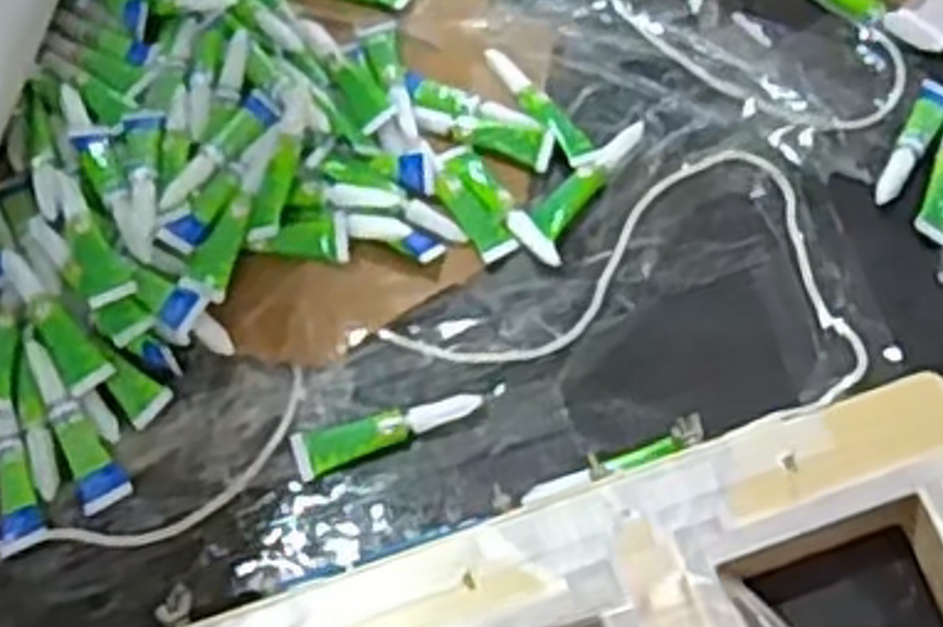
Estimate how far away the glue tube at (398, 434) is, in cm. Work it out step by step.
Opposite edges: (293, 458), (482, 404)
True span ≈ 8.6 cm
Span in the image = √((482 - 293)² + (458 - 404)²) = 197 px
Focal length ≈ 1380 px
Depth = focal length × true span / span in the image = 1380 × 8.6 / 197 = 60.2 cm
